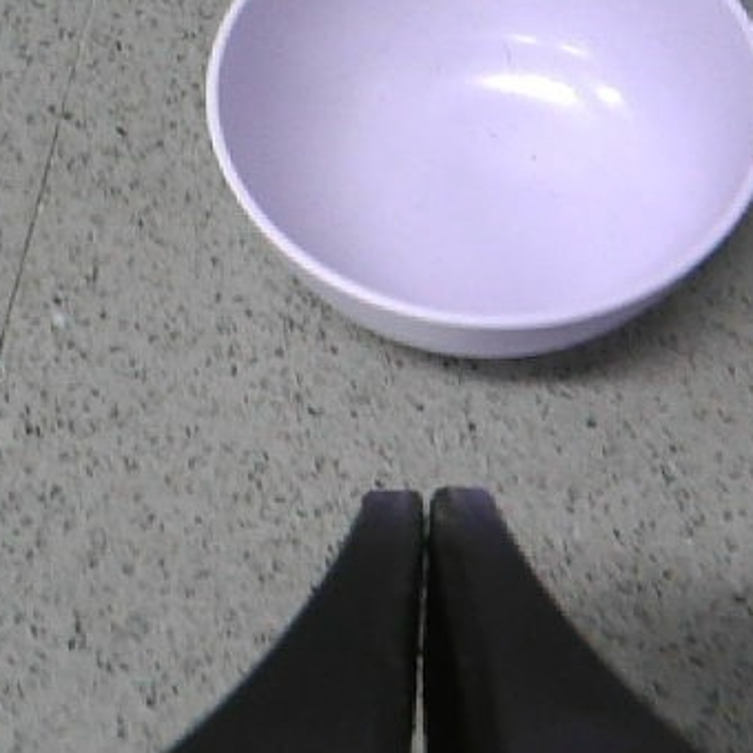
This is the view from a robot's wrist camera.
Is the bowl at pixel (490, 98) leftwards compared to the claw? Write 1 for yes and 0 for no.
0
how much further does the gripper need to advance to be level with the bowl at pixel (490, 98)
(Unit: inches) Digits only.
8.3
